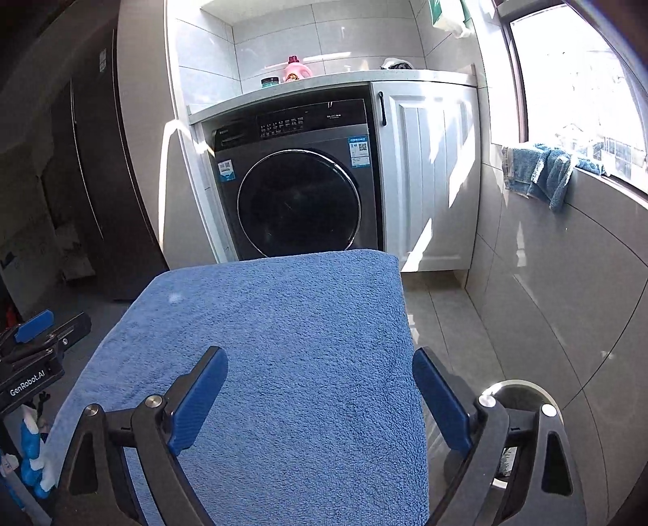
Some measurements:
Question: which of the point at <165, 318> and the point at <122, 272> does the camera see from farther away
Reply in plain English.
Answer: The point at <122, 272> is farther.

Question: Which is the more faraway one, the point at <249, 346> or the point at <321, 97>? Reply in plain English.
Answer: That would be the point at <321, 97>.

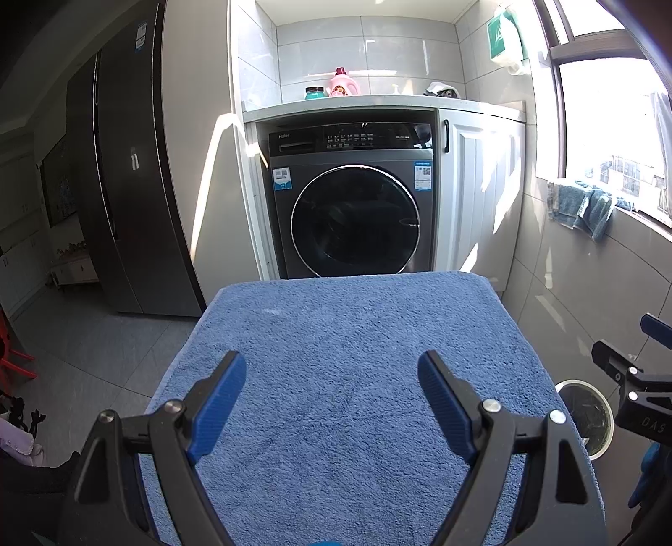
Question: which of the point at <468, 136> and the point at <215, 270> does the camera see from farther away
Reply in plain English.
Answer: The point at <215, 270> is farther.

Question: Which is the more faraway one, the point at <318, 421> or the point at <467, 361>? Reply in plain English.
Answer: That would be the point at <467, 361>.

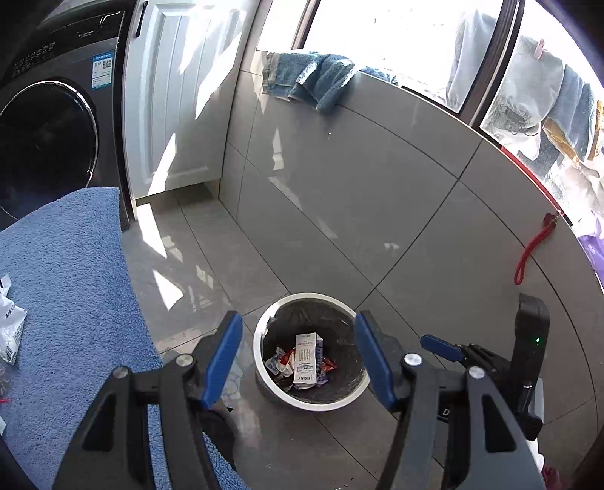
Question: which of the point at <272, 332> and the point at <481, 282> does the camera see from farther away
Reply in plain English.
Answer: The point at <272, 332> is farther.

Question: Which is the more faraway one, the point at <153, 156> or the point at <122, 297>? Reply in plain English.
Answer: That would be the point at <153, 156>.

